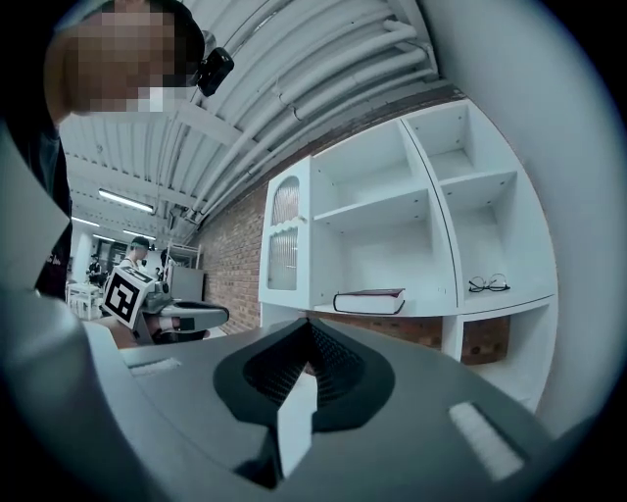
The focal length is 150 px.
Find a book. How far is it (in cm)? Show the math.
Position in the image: (368, 299)
Edge pixels: (368, 290), (369, 315)
Apparent span = sqrt((369 - 368)^2 + (315 - 290)^2) = 25 px
True span ≈ 5.9 cm
Distance = focal length * true span / apparent span = 150 * 5.9 / 25 = 35.4 cm
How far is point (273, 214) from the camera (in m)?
0.69
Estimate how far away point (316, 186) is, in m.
0.60
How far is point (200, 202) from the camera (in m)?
1.98
